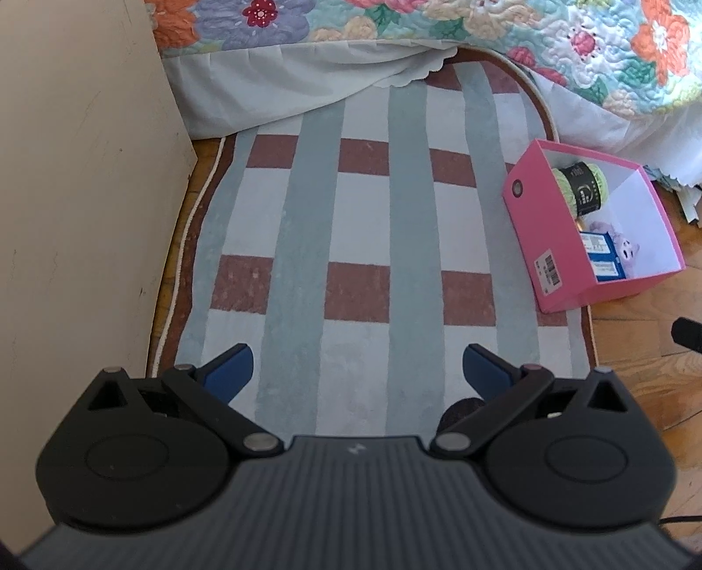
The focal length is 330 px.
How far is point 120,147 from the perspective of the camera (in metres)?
0.237

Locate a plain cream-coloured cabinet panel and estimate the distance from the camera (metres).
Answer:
(79,198), 0.187 metres

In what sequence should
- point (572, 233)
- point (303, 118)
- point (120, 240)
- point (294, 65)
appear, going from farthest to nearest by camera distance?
point (303, 118) → point (294, 65) → point (572, 233) → point (120, 240)

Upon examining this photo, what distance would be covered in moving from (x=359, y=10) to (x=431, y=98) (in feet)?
0.632

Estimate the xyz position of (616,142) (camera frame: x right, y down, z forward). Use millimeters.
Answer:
(455, -222, 399)

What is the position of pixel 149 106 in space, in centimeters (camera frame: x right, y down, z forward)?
(-22.2, -17.8, 27.1)

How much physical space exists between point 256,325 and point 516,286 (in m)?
0.323

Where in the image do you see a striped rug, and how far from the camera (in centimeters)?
(364, 246), 39.2 centimeters

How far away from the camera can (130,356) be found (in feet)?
0.901

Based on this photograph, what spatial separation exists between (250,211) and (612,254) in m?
0.515

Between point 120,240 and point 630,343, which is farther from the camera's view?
point 630,343

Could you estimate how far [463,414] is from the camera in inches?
12.59

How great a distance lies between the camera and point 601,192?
14.00 inches

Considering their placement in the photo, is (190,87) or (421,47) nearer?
(190,87)

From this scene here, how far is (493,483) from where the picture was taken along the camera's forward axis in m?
0.046

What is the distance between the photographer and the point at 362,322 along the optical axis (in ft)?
1.163

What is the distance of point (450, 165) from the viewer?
46.1 cm

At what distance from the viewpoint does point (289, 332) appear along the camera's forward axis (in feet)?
1.124

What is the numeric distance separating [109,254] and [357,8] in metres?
0.451
